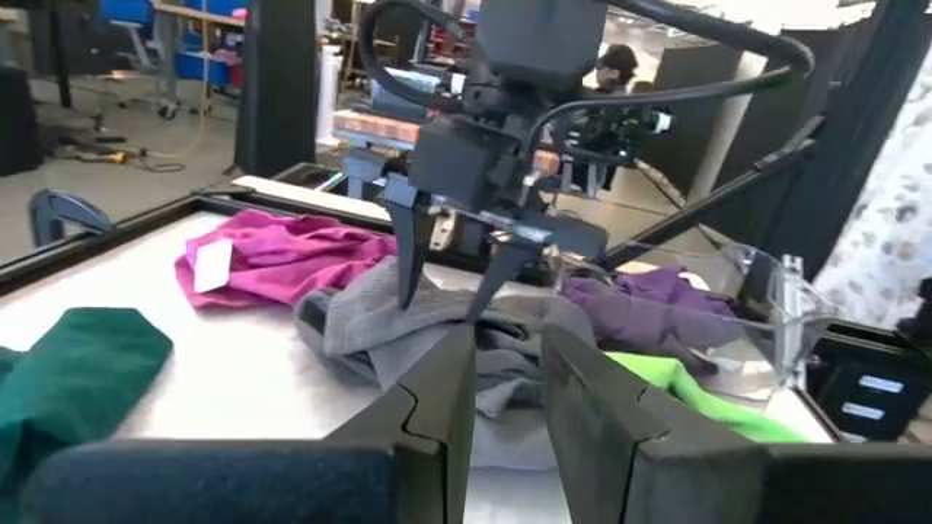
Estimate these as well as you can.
In the photo, is the lime green towel seen at (661, 370) further right or further left than the dark green towel seen at (76, 383)?

right

Is the grey towel seen at (376, 336) farther than 40 centimetres from the gripper's fingertips by straight-line distance? Answer yes or no.

no

For the gripper to back away from the lime green towel seen at (661, 370), is the correct image-space direction up or down?

up

robot gripper, avoid the dark green towel seen at (76, 383): which vertical image direction?

up

